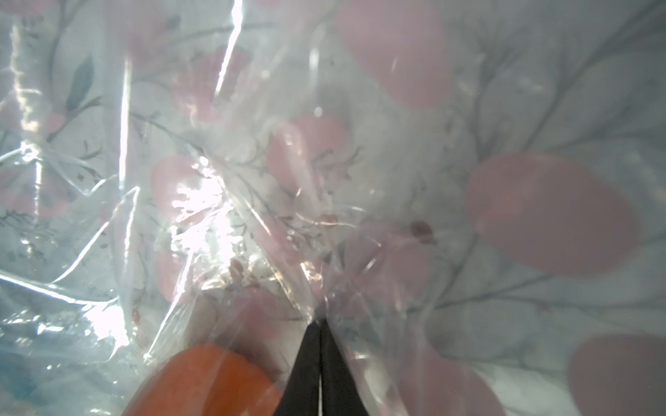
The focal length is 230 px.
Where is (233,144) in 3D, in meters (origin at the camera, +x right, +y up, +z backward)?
(-0.032, 0.020, -0.083)

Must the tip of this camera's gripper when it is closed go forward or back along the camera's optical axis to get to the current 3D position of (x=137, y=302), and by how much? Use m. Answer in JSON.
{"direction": "forward", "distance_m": 0.031}

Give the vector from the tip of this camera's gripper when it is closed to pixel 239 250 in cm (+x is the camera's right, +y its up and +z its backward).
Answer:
(-3.5, 3.3, -0.1)

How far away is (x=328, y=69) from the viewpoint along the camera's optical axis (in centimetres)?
6.7

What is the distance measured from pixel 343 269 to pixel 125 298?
127mm

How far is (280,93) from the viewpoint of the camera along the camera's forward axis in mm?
73

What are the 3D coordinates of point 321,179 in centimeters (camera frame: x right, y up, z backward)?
(-0.1, 0.8, -7.8)

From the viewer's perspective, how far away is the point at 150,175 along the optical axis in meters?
0.098

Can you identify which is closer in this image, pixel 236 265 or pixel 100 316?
pixel 236 265

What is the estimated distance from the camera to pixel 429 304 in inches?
3.13

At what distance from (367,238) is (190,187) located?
7.2 cm

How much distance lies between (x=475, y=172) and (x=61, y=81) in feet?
0.527

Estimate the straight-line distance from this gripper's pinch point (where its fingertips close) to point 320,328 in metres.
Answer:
0.009

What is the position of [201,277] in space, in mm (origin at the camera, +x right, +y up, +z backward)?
(-56, -31, -107)

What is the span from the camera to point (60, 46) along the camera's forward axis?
0.304 ft

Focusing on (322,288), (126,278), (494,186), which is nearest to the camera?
(494,186)

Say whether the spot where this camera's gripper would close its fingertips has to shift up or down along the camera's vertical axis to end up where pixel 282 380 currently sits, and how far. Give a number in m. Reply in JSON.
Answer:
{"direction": "down", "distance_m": 0.028}

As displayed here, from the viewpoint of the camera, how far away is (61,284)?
14.1 cm

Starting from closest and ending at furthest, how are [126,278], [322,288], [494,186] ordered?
[494,186]
[322,288]
[126,278]

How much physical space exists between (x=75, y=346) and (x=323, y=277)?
189 mm

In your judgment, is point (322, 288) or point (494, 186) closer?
point (494, 186)

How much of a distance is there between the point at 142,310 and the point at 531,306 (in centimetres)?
17.3

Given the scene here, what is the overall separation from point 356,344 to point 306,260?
0.121 ft

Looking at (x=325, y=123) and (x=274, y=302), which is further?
(x=274, y=302)

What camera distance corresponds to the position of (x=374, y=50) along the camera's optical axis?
63mm

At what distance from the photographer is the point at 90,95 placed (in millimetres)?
95

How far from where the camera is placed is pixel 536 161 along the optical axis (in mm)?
60
